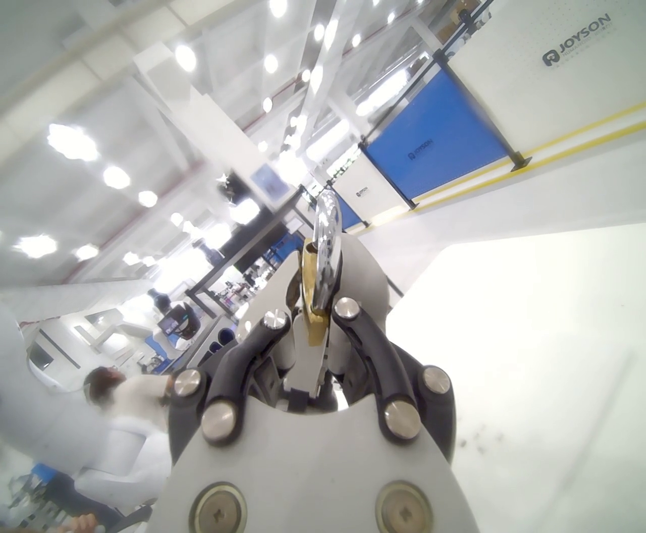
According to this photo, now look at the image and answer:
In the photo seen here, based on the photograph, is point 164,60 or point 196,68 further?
point 196,68

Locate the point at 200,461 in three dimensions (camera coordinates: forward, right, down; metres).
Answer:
(0.056, -0.029, 0.050)

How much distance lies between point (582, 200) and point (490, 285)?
4.474ft

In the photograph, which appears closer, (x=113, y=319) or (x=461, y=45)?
(x=461, y=45)

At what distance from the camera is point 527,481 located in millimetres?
217

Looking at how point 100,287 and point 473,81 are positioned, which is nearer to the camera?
point 473,81

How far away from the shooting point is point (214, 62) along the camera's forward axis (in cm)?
321.8

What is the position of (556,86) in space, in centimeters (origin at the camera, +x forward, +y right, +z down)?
(146.0, 157.1, -112.4)

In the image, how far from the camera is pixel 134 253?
17.053 ft

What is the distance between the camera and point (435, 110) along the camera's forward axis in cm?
218.1

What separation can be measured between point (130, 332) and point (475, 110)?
21.175ft

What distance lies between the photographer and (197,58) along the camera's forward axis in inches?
117.24

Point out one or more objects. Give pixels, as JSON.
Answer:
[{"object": "shackle", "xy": [327, 232]}]

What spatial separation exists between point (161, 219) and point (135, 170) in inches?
55.37

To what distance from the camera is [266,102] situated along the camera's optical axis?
4.573 meters

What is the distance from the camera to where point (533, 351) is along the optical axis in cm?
31.1

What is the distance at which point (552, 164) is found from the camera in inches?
63.28

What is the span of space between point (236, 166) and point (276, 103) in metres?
2.488
